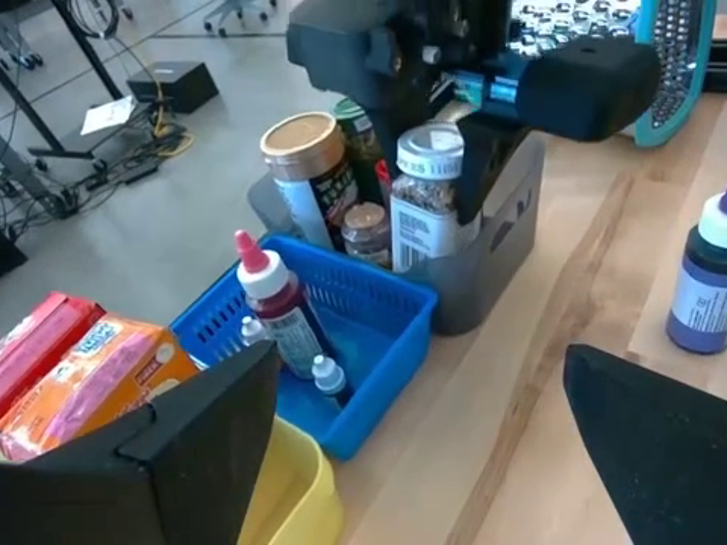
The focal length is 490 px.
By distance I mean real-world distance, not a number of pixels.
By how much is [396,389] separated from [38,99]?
4.274 metres

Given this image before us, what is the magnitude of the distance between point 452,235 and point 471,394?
0.328ft

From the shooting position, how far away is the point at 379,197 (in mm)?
386

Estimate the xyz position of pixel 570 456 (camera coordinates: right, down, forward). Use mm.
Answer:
(111, 99, 258)

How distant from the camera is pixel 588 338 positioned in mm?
305

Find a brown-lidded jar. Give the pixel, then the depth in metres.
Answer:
(302, 159), 0.341 metres

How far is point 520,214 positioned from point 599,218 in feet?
0.314

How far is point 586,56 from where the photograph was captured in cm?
19.6

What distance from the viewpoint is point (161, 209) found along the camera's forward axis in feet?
7.544

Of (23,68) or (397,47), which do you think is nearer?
(397,47)

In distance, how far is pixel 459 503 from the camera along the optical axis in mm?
257

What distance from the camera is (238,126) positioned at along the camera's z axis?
2.712 metres

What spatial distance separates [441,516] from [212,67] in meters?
3.772

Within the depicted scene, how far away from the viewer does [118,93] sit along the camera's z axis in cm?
304.2

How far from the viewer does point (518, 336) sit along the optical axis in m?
0.320

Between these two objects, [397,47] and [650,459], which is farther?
[397,47]

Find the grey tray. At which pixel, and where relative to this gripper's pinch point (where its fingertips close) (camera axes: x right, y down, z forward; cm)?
[505, 249], offset (8.0, -3.5, 21.2)

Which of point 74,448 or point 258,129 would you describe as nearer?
point 74,448

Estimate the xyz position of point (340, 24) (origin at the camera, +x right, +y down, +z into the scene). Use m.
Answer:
(-0.009, -0.100, 0.198)
